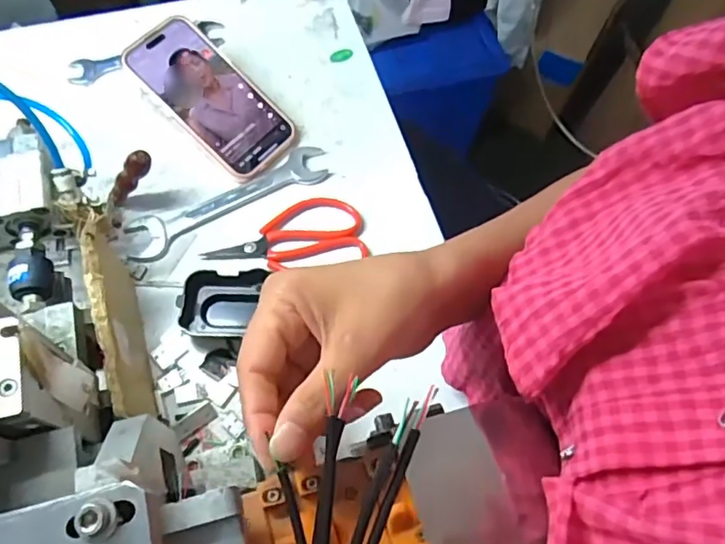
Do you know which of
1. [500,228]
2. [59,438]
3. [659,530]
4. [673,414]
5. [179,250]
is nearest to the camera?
[659,530]

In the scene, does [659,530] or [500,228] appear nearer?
[659,530]

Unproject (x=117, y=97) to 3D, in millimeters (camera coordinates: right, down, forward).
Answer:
(-212, -151, 471)

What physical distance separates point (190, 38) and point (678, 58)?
1.262 feet

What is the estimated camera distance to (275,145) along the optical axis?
484 millimetres

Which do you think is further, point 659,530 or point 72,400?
point 72,400

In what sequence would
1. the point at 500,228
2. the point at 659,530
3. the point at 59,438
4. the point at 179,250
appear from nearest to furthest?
the point at 659,530 < the point at 59,438 < the point at 500,228 < the point at 179,250

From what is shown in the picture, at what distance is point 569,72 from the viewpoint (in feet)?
3.634

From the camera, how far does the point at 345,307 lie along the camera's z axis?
0.800 ft

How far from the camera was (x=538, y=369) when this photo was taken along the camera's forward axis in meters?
0.237

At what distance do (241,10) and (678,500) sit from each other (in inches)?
21.84

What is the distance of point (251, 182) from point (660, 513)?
370 mm

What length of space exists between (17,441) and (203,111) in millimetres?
318

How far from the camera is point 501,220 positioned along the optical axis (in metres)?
0.335

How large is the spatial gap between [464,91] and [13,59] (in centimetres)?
76.7

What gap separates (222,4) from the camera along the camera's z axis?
56.8cm

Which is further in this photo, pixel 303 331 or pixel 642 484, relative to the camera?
pixel 303 331

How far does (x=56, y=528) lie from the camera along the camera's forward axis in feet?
0.575

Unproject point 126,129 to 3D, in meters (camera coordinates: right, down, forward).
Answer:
(-0.204, -0.123, 0.470)

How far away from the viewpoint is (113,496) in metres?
0.180

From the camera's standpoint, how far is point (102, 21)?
1.781 feet

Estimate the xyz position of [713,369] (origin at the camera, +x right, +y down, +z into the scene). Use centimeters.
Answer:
(12.3, 3.4, 20.6)

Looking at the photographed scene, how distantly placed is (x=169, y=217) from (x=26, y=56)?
0.237m
